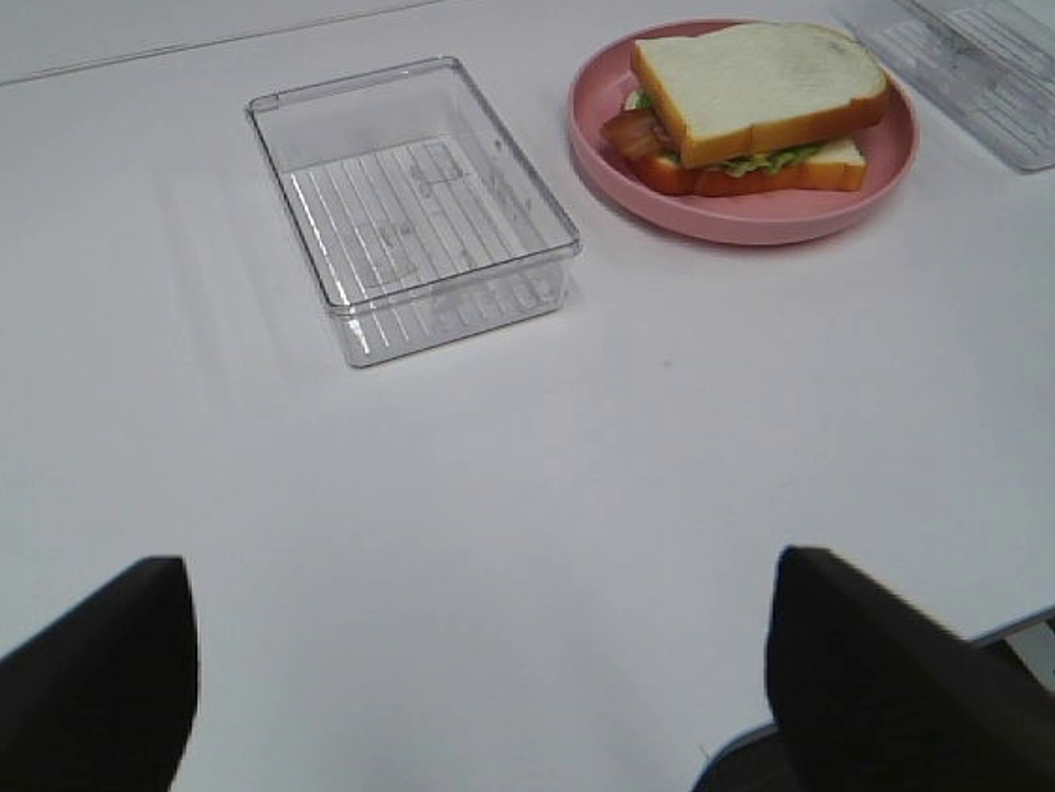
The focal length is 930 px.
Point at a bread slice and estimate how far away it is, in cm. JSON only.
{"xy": [756, 85], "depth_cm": 54.4}
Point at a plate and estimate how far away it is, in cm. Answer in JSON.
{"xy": [777, 217], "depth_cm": 53.9}
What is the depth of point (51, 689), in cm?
8.5
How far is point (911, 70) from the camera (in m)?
0.64
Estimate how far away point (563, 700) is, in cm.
36.1
